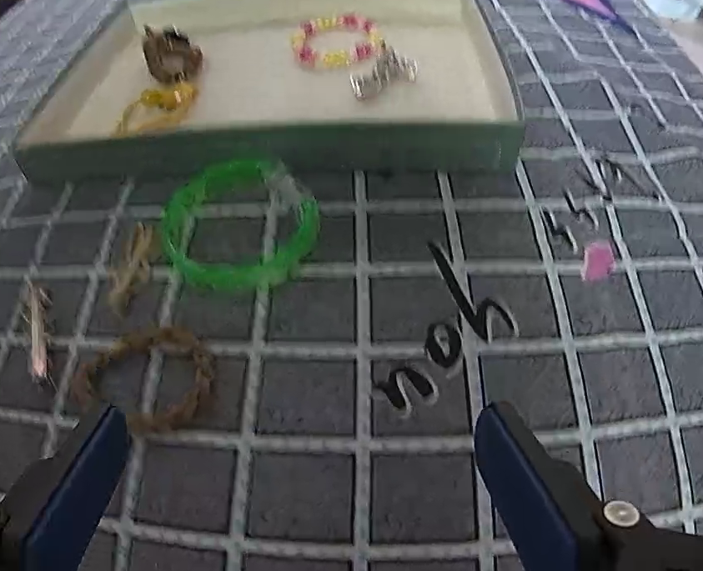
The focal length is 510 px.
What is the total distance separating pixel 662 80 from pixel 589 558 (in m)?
0.384

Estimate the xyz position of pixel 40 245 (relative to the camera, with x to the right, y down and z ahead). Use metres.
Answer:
(-0.171, -0.022, 0.246)

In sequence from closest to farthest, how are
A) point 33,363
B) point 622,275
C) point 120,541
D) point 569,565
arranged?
point 569,565, point 120,541, point 33,363, point 622,275

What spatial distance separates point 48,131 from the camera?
284 mm

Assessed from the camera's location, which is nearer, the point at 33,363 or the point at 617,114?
the point at 33,363

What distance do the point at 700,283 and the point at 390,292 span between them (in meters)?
0.159

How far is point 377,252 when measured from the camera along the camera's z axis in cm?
23.4

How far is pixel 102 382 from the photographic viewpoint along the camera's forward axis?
0.199m

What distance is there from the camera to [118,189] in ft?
0.879

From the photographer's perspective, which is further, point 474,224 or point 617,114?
point 617,114

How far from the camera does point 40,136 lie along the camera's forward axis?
10.84 inches

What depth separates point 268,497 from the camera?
17.2 cm

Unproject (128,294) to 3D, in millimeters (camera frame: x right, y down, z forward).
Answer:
(-104, 5, 224)

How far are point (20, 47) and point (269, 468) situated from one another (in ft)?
1.684

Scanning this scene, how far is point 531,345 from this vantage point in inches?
7.98

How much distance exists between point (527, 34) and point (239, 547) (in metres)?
0.386

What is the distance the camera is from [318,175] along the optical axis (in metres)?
0.265

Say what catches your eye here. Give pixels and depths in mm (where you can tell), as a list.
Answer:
- metal clip (37, 332): 206 mm
- braided ring (150, 377)
- tan knot (131, 266): 230 mm
- green bangle (239, 236)
- yellow band (158, 103)
- pink-and-yellow bracelet (338, 39)
